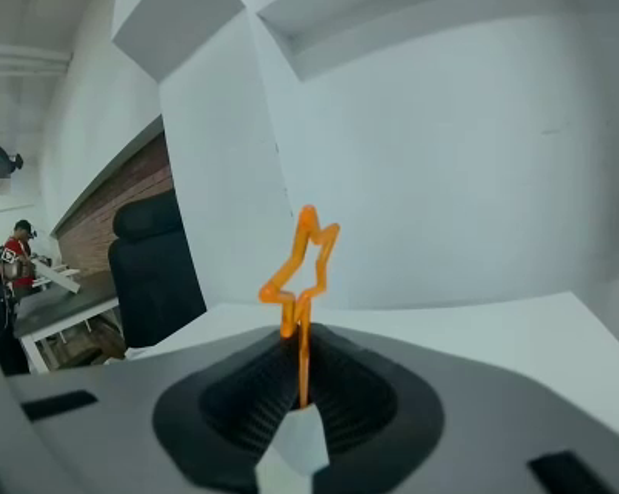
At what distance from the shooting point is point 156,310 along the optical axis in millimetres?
787

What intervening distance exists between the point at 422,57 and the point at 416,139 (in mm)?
201

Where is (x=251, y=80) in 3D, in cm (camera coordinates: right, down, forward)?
(-12.5, -35.5, 41.2)

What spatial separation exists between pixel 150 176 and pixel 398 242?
1.17 m

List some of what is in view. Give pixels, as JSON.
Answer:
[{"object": "orange star stick", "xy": [302, 271]}]

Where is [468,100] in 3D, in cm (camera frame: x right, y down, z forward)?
(36.4, -31.5, 39.8)

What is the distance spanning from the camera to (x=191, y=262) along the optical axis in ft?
2.60

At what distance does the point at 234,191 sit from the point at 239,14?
438 mm

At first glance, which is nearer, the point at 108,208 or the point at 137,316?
the point at 137,316

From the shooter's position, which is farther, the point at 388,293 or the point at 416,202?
the point at 388,293

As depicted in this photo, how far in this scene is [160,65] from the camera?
489 millimetres

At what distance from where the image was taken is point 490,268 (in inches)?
19.35

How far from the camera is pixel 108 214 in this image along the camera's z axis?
136.6 centimetres

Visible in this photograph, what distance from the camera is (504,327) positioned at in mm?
293

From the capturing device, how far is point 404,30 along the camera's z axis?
1.285ft

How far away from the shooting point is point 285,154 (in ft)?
1.49

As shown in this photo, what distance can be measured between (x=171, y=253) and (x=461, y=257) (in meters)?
0.93

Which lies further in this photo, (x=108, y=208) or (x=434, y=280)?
(x=108, y=208)
